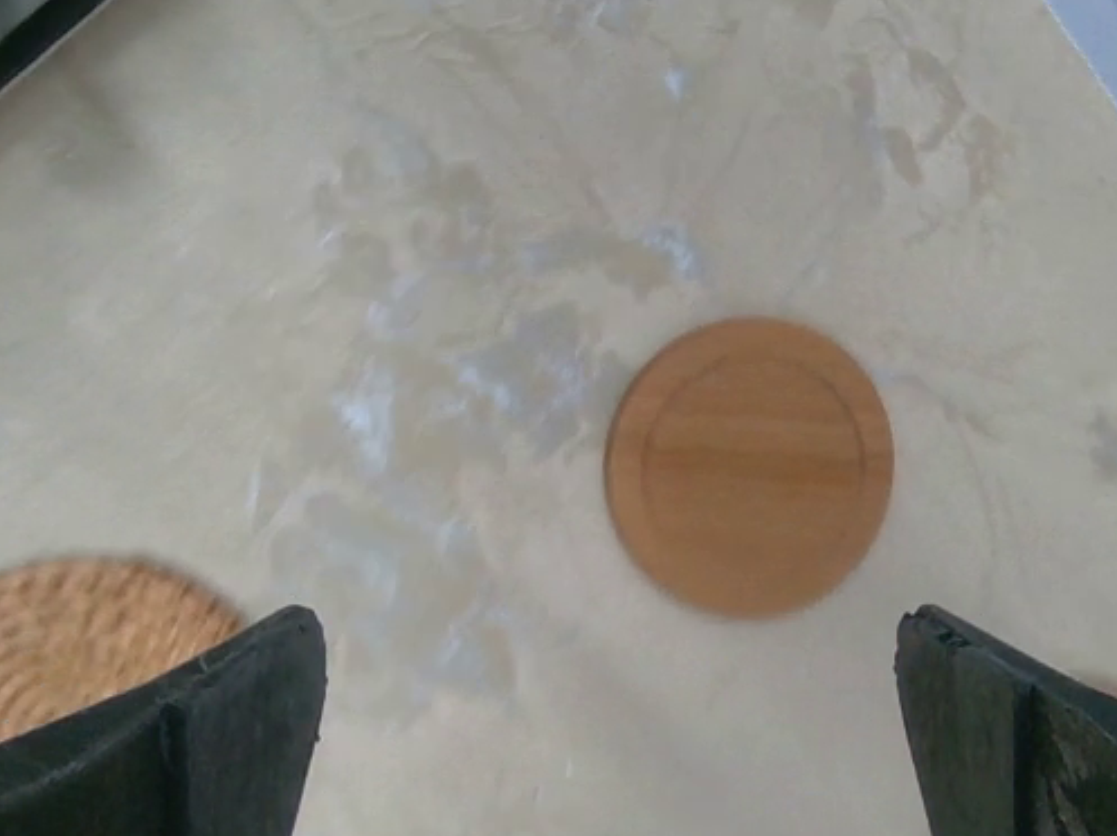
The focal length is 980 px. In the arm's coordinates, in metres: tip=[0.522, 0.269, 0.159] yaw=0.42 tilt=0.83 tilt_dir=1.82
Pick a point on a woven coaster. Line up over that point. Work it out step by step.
Woven coaster: at (64, 630)
Spot straight below the gripper: (527, 537)
Gap right in the image ≈ -0.127 m
Gap up in the image ≈ -0.022 m
Image right, in the arm's axes = (cos(yaw), sin(yaw)) = (cos(0.42), sin(0.42)) = (0.913, 0.408)
Image up, in the arm's axes = (-sin(yaw), cos(yaw)) = (-0.408, 0.913)
Move = gap right × image right + gap up × image up = -0.127 × (0.913, 0.408) + (-0.022) × (-0.408, 0.913) = (-0.107, -0.072) m
Target = tip + move = (0.522, 0.269) + (-0.107, -0.072) = (0.415, 0.197) m
Length of the move = √((-0.107)² + (-0.072)²) = 0.129 m
Lined up already (within 0.02 m)? 0.129 ≥ 0.02, so no
